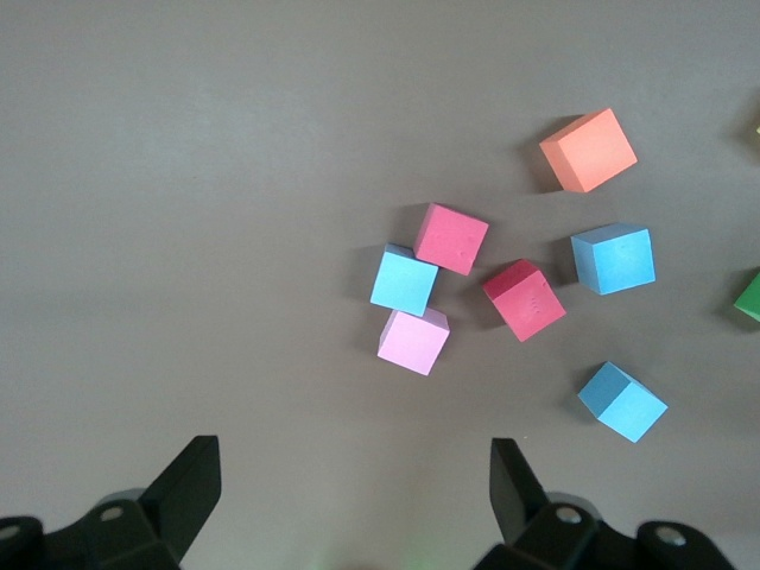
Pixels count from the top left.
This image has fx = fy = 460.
Lining my fingers up with the red block at [520, 293] takes a sideways move of 6.3in right.
Measured from the fingertips, the light blue block at [405, 279] is 13.5in away.
With respect to the gripper tips, the lateral displacement of the pale pink block at [412, 339] is 1.7in right.
From the viewpoint of this photo, the pale pink block at [412, 339] is 20.4in away.
